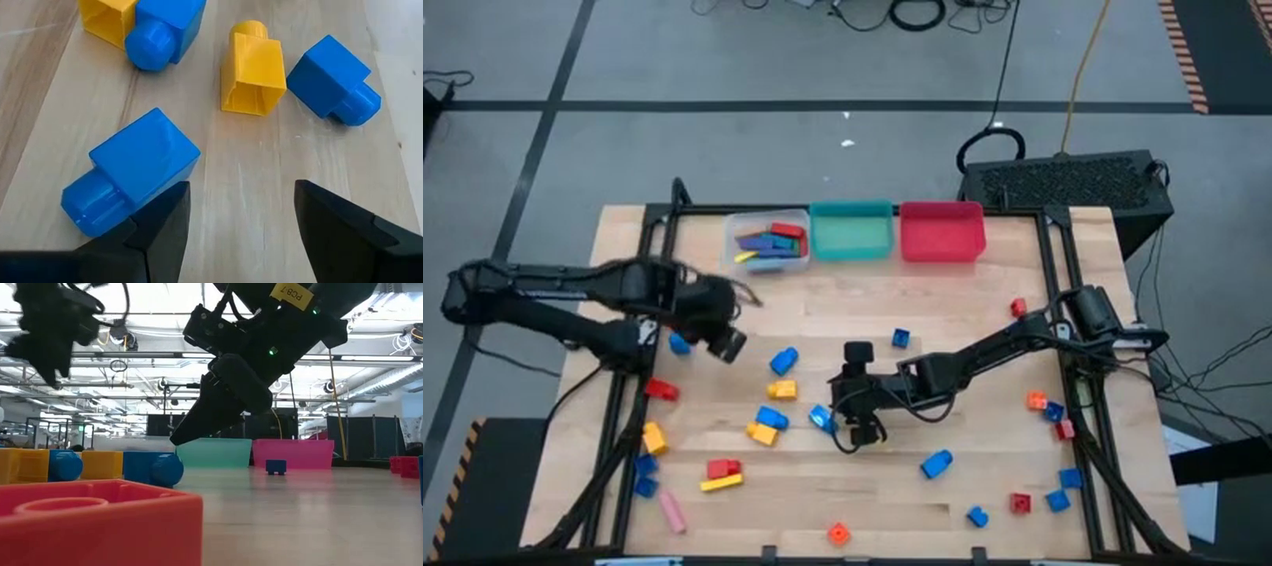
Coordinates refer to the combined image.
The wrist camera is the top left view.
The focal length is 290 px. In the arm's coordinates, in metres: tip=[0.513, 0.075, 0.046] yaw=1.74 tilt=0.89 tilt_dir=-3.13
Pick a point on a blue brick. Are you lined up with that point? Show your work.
Blue brick: pixel (133, 172)
Spot straight below the gripper: (218, 222)
Gap right in the picture ≈ -0.043 m
Gap up in the picture ≈ 0.011 m
Picture right, in the arm's axes = (cos(yaw), sin(yaw)) = (cos(1.74), sin(1.74)) = (-0.168, 0.986)
Picture up, in the arm's axes = (-sin(yaw), cos(yaw)) = (-0.986, -0.168)
Move = gap right · picture right + gap up · picture up = -0.043 · (-0.168, 0.986) + 0.011 · (-0.986, -0.168) = (-0.004, -0.044) m
Target = tip + move = (0.513, 0.075) + (-0.004, -0.044) = (0.509, 0.031) m
Distance to move = √((-0.004)² + (-0.044)²) = 0.044 m
Lined up (within 0.02 m)? 0.044 ≥ 0.02, so no
